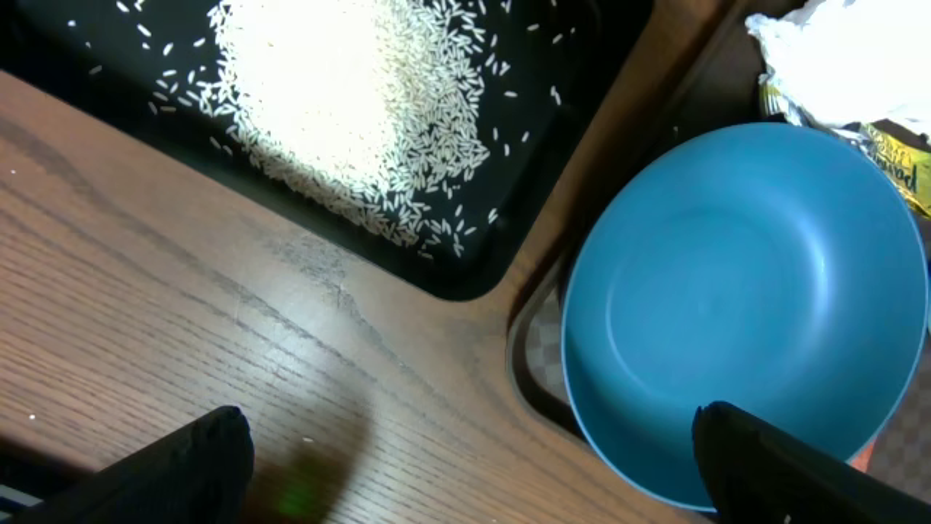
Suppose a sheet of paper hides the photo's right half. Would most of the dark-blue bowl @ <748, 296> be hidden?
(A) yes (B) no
A
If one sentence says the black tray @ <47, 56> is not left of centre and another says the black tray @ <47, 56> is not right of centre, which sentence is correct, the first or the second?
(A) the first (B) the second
B
